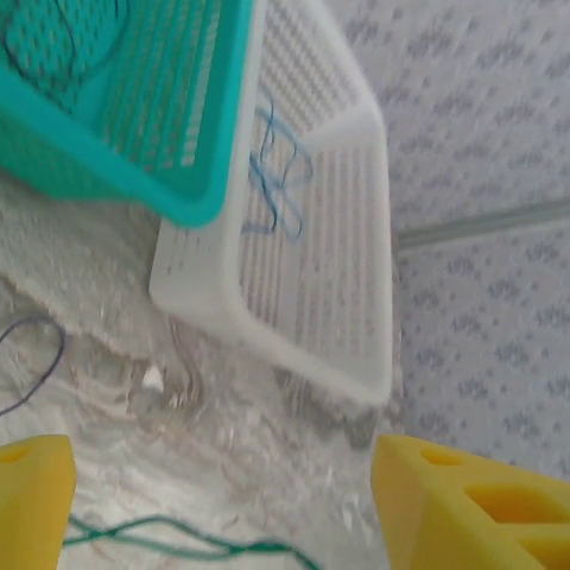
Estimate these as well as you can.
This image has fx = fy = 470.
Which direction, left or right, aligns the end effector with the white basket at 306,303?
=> right
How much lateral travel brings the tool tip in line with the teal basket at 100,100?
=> 8.6 centimetres to the left
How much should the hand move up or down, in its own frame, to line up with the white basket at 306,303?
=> 15.2 centimetres down
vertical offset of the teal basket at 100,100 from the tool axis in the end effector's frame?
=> 4.9 centimetres up
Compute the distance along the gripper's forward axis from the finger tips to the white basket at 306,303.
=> 35.9 centimetres
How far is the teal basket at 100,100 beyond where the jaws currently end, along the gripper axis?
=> 28.2 centimetres
